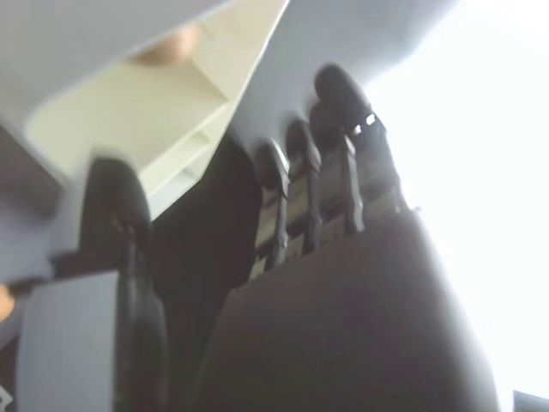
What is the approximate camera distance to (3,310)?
0.256 m
